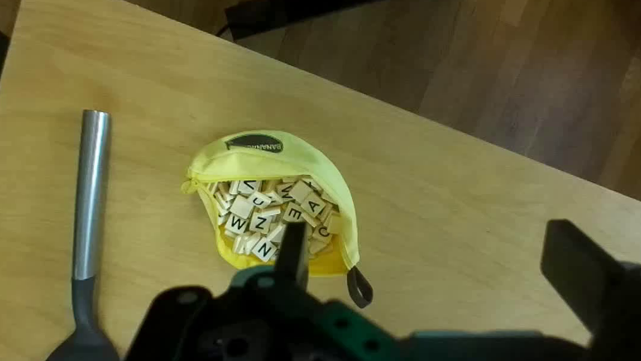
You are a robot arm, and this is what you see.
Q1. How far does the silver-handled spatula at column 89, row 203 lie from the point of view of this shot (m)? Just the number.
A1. 0.416

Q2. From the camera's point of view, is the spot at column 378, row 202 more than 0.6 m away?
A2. No

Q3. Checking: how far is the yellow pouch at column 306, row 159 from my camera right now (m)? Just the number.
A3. 0.393

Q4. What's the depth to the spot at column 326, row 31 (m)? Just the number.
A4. 1.075

